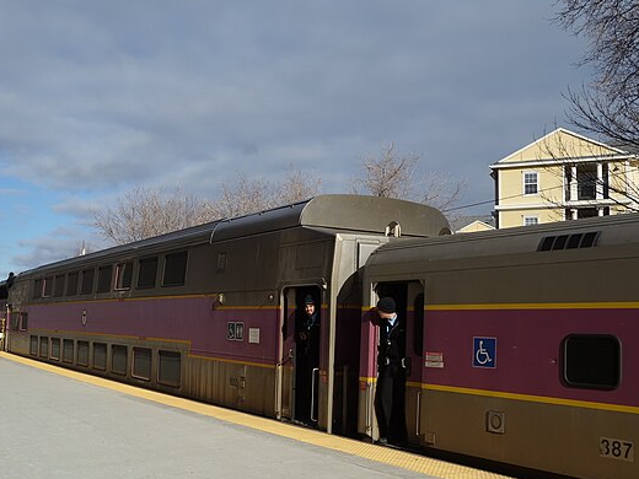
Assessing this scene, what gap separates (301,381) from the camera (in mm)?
10012

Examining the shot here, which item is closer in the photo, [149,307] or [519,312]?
[519,312]

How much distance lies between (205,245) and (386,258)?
466cm

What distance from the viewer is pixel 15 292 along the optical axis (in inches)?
1073

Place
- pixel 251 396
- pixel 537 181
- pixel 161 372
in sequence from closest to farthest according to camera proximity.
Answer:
pixel 251 396 → pixel 161 372 → pixel 537 181

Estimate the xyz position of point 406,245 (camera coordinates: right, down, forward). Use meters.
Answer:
(1.00, 0.07, 8.70)

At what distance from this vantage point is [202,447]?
26.8 feet

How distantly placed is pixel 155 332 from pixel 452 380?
8055mm

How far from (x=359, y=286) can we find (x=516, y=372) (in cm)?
276

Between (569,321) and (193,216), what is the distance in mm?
47441

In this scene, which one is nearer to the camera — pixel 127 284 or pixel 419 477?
pixel 419 477

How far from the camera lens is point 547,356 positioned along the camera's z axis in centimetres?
677

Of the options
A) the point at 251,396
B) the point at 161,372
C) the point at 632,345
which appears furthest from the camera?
the point at 161,372

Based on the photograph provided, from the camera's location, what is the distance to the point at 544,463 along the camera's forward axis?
668 centimetres

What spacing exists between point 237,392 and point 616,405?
634 cm

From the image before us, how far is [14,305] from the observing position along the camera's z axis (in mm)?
27129

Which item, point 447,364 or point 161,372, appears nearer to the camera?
point 447,364

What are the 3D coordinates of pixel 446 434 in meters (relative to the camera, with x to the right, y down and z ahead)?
(1.31, 2.02, 7.67)

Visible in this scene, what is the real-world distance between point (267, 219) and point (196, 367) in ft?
10.7

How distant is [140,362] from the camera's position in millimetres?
15024

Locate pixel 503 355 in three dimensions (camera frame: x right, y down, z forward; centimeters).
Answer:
(175, 112, 715)

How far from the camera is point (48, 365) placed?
20.5 m

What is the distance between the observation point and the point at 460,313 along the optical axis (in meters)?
7.63
